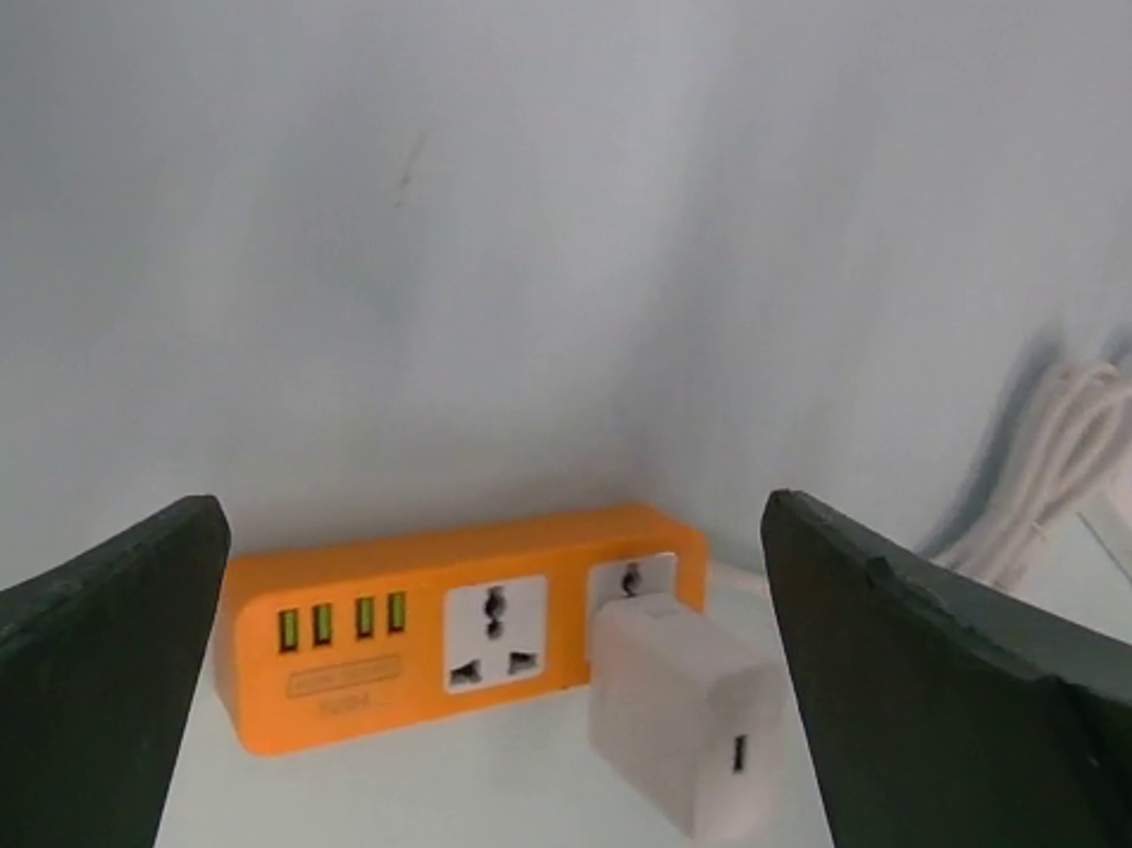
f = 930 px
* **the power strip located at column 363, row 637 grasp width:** 5.4 centimeters.
